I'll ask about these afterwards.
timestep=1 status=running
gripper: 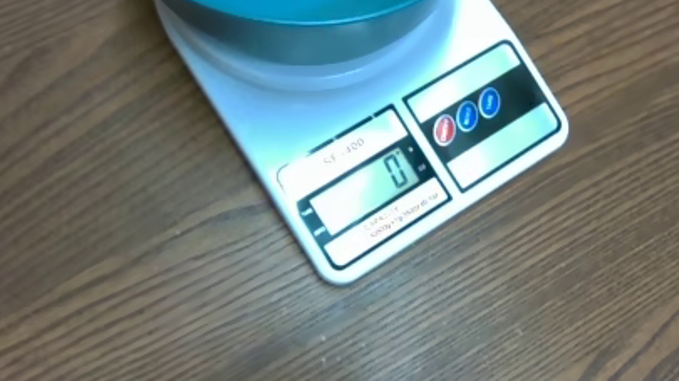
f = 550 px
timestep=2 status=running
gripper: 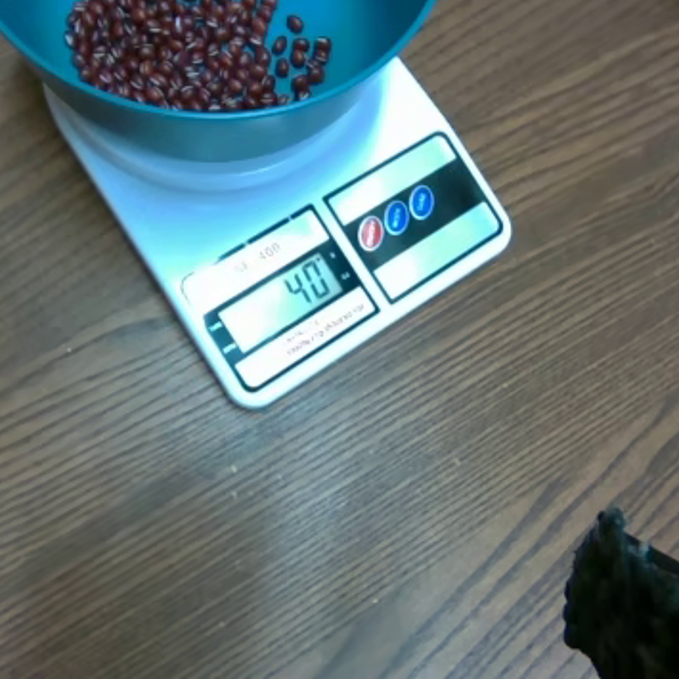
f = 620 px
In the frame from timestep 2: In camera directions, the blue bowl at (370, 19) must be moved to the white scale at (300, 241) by 3 cm left, 9 cm down and 1 cm forward.
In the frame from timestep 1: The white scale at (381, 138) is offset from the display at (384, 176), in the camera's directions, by 0 cm left, 2 cm up and 0 cm forward.
